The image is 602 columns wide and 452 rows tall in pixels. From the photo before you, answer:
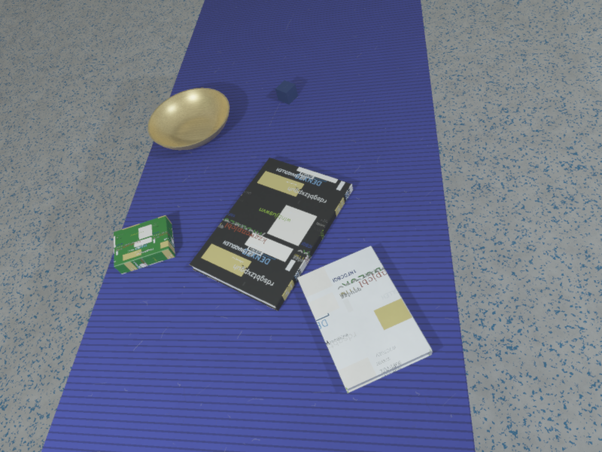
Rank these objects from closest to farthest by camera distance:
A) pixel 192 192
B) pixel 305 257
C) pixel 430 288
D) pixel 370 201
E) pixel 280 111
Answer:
pixel 430 288, pixel 305 257, pixel 370 201, pixel 192 192, pixel 280 111

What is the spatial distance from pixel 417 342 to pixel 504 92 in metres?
1.559

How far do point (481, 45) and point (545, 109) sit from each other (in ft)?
1.531

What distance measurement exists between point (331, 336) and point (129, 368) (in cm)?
29.9

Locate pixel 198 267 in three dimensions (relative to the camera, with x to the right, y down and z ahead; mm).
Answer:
(-163, 66, 714)

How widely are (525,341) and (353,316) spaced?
870mm

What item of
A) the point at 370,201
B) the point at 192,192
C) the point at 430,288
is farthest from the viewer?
the point at 192,192

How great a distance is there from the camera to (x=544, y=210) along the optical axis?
1482mm

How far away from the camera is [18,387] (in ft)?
4.790

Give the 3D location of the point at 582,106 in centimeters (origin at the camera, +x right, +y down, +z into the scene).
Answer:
(106.2, -44.9, 170.1)

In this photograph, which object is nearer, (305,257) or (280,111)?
(305,257)

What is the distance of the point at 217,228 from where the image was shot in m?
0.752

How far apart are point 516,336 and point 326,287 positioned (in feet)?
2.862

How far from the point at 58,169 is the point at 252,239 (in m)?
1.681

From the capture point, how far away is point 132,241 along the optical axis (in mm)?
755

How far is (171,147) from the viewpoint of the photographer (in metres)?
0.849

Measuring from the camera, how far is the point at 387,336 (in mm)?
597

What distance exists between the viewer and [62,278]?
1.681 m

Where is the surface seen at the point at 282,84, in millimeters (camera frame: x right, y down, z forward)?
(-37, -286, 914)

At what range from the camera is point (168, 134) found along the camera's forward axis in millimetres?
921

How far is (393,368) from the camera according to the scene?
1.881 ft
